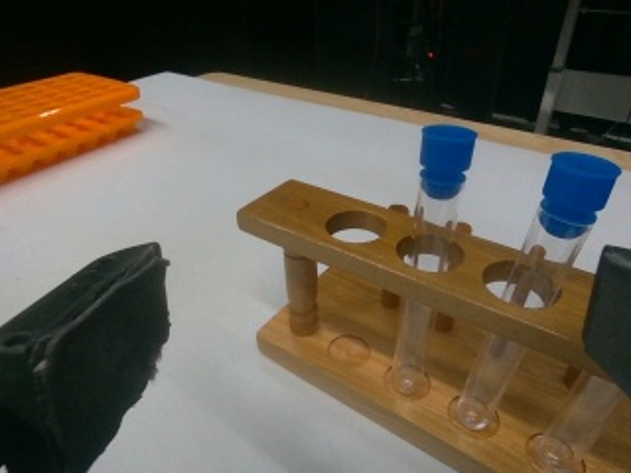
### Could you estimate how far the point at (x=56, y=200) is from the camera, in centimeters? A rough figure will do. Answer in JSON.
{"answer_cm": 36}

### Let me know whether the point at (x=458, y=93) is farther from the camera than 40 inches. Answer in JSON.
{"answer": true}

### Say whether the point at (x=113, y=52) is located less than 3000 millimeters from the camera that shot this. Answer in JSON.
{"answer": true}

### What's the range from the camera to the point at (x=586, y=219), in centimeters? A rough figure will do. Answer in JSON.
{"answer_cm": 11}

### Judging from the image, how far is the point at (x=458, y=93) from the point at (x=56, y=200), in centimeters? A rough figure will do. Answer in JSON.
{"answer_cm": 193}

